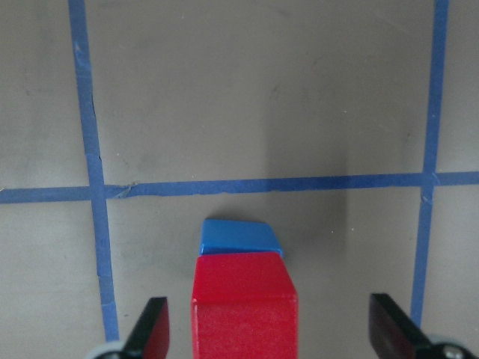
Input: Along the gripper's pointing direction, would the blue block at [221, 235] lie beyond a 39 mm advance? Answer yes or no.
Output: yes
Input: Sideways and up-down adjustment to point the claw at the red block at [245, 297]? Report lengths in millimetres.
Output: 10 to the left and 5 up
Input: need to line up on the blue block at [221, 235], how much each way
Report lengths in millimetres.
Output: 24 to the left and 18 up
